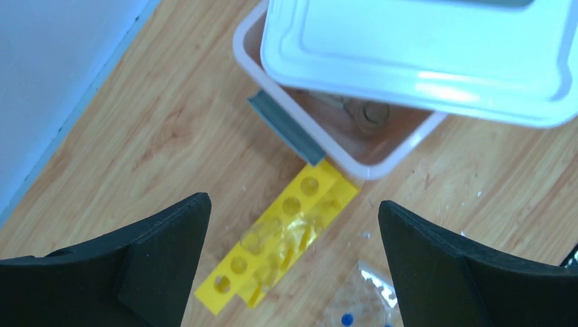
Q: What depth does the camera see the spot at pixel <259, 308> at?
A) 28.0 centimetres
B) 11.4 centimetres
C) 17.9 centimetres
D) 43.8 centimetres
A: D)
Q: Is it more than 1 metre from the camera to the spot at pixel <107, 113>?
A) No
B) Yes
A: A)
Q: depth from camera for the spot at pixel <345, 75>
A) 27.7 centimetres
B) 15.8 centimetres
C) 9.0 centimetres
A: A)
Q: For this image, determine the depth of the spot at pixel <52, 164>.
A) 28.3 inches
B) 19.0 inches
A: B)
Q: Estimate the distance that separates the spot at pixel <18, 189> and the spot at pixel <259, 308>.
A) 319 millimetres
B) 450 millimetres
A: B)
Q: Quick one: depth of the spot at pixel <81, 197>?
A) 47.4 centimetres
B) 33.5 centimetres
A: A)
